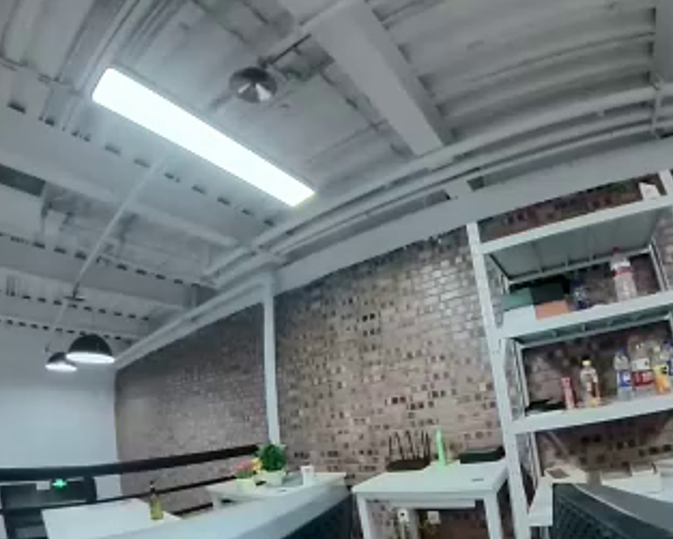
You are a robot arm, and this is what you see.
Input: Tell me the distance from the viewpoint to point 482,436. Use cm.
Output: Around 165.9 centimeters
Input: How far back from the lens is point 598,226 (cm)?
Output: Around 115.8 centimeters
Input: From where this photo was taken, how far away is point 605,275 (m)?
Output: Around 1.465 meters
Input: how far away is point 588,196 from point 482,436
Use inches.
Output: Around 68.3 inches
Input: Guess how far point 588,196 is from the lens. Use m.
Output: Around 1.674 meters
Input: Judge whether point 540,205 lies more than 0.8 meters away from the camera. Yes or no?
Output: Yes
